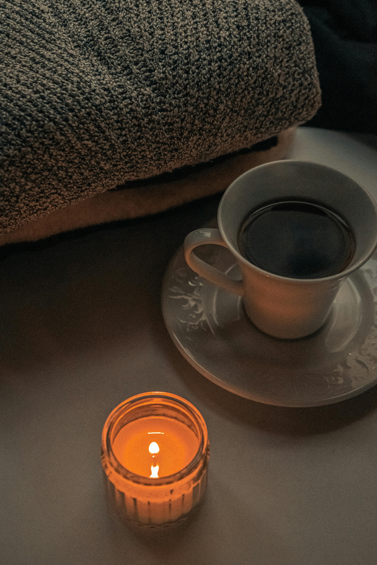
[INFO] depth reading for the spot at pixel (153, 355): 0.481 m
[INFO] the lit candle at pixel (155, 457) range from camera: 0.418 m
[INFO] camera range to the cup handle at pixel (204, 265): 0.468 m
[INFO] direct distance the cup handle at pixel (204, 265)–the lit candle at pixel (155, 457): 0.121 m
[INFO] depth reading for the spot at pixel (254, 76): 0.468 m
